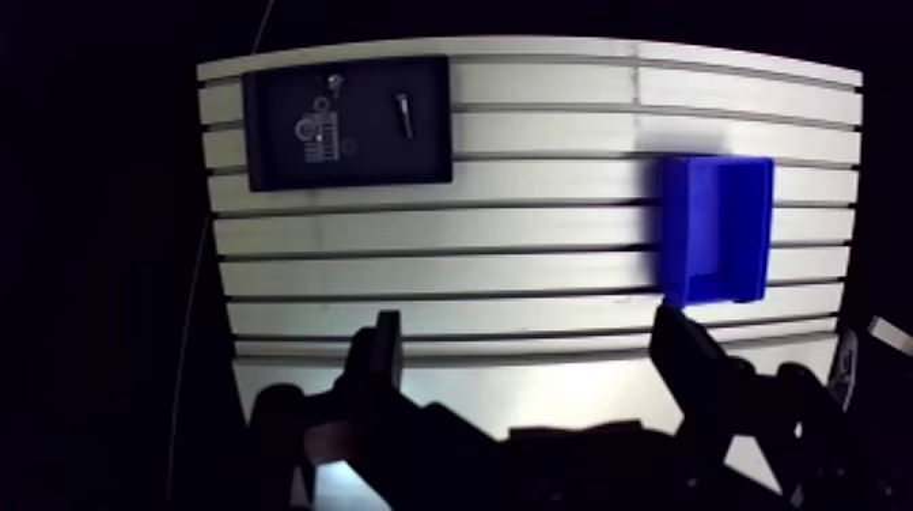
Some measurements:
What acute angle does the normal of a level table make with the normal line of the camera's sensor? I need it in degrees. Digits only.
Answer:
16
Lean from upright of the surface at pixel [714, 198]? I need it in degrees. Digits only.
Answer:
89
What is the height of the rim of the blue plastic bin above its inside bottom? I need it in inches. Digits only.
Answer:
3
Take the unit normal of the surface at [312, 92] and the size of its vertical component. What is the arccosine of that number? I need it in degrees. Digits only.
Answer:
3
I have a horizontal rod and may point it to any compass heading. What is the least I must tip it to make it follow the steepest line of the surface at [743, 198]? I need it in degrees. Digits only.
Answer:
84
